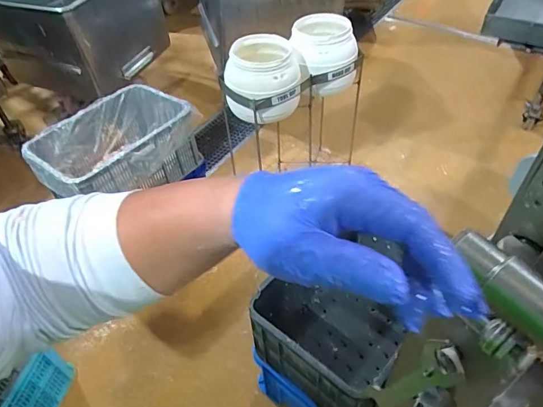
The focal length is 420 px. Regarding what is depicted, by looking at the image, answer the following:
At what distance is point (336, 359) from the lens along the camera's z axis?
3.829 feet

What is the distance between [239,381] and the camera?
4.590ft

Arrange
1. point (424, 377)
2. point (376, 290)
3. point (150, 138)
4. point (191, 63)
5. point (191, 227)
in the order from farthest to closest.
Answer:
point (191, 63) → point (150, 138) → point (424, 377) → point (191, 227) → point (376, 290)

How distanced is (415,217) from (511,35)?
5.664 ft

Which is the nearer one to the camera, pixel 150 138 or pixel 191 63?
pixel 150 138

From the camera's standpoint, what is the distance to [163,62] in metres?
2.62

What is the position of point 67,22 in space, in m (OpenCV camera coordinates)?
(-0.823, -0.731, 1.726)

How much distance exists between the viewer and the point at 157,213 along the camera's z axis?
0.29 m

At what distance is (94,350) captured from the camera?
144.5 centimetres

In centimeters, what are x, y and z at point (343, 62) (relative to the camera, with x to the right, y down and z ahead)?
(26.5, -51.7, 154.4)

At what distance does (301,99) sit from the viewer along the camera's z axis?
1579mm

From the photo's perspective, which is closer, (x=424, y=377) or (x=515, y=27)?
(x=424, y=377)

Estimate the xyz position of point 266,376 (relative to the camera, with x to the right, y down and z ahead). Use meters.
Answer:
(-0.015, 0.516, 1.258)

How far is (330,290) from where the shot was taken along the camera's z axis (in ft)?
4.17

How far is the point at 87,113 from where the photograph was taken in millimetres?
1585

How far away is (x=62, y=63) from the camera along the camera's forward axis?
201.3cm

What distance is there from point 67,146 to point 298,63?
0.93 meters

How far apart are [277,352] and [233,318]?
18.71 inches

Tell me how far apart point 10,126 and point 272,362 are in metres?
1.86

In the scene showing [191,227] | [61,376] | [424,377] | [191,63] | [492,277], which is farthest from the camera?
[191,63]

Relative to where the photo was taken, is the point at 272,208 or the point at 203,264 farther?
the point at 203,264

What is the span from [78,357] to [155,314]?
0.28m

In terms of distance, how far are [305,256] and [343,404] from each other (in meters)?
0.86
